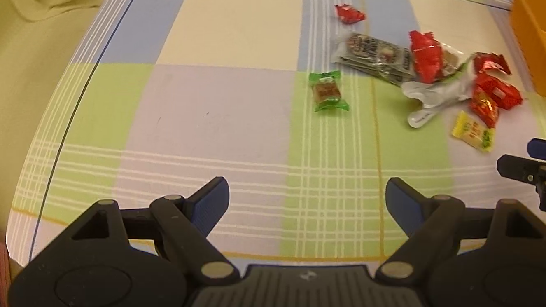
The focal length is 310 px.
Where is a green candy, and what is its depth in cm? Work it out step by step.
Position in the image: (327, 92)
Opposite edges: (324, 72), (331, 109)
Size in the image = √((331 - 324)² + (109 - 72)²) = 38 px
Actual size ≈ 3.6 cm
Distance from the camera = focal length × actual size / size in the image = 310 × 3.6 / 38 = 29.4 cm
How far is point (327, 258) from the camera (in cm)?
21.1
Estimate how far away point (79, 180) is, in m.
0.215
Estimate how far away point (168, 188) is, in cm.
22.6
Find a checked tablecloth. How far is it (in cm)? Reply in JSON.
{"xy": [234, 32], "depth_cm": 32.2}
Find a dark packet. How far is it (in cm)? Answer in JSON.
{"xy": [374, 53], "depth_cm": 29.7}
